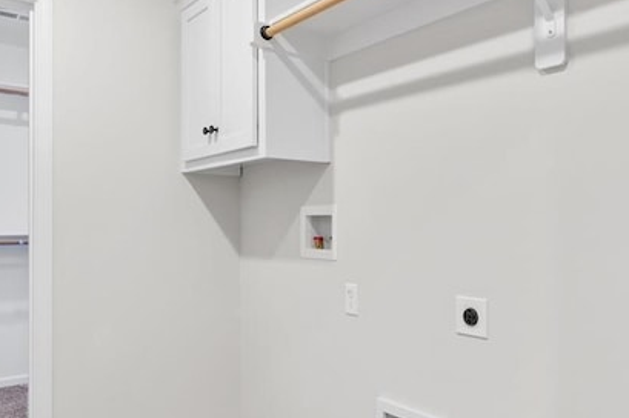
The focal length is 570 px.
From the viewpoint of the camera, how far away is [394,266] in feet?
6.65

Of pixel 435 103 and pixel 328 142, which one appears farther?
pixel 328 142

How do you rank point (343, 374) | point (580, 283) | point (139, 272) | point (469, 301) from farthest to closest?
1. point (139, 272)
2. point (343, 374)
3. point (469, 301)
4. point (580, 283)

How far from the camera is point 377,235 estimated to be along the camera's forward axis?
2104 millimetres

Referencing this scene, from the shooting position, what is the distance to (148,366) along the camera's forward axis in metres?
2.72

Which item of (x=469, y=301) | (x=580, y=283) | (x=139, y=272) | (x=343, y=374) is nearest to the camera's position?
(x=580, y=283)

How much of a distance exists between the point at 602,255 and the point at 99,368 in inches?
85.3

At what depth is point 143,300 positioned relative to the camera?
272cm

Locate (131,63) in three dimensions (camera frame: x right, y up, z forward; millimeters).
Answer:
(-835, 664, 2736)

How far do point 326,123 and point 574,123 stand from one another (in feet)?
3.57

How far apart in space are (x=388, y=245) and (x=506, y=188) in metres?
0.54

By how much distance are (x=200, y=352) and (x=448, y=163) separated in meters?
1.68

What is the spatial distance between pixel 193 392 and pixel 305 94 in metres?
1.57

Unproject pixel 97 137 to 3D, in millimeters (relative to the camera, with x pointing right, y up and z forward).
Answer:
(-956, 313, 2633)

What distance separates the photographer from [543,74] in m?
1.57

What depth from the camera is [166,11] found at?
9.32 ft

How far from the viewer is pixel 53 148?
2.52 meters

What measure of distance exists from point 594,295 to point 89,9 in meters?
2.37

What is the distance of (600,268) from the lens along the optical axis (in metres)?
1.41

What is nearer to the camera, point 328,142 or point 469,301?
point 469,301

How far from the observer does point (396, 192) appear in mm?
2029

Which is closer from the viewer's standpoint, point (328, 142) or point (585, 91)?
point (585, 91)

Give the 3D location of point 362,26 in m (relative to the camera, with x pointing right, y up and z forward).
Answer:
(0.18, 0.69, 2.18)
